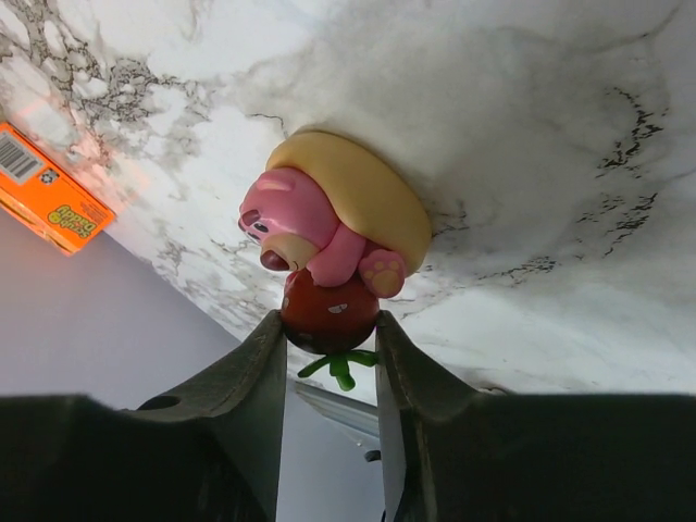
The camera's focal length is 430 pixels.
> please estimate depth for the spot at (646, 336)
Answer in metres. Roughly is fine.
~0.13 m
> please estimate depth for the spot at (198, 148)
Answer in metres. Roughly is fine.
~0.19 m
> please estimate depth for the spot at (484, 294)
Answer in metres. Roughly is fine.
~0.16 m
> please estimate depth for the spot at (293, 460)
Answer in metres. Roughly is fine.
~0.60 m
